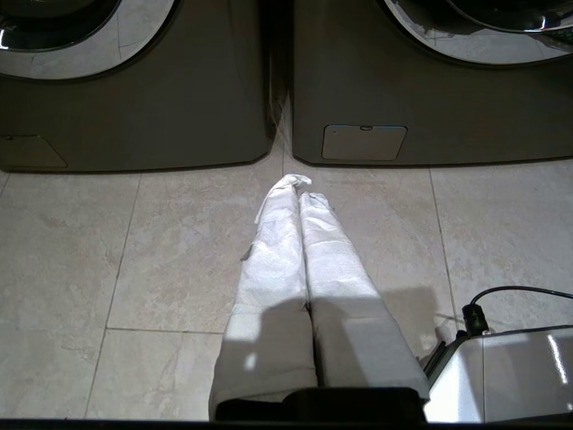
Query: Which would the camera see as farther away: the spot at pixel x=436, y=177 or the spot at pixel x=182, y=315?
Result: The spot at pixel x=436, y=177
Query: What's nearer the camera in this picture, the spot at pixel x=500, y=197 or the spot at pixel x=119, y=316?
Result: The spot at pixel x=119, y=316
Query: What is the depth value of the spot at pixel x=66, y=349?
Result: About 28.9 inches
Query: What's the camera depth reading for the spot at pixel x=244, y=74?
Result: About 27.6 inches
